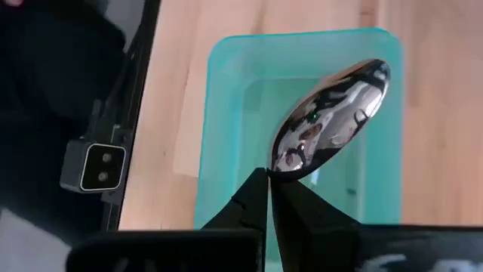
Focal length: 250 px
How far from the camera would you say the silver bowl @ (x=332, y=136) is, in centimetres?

8.8 centimetres.

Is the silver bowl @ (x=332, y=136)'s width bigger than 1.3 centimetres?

Yes.

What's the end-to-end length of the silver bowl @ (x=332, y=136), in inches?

2.3 inches.

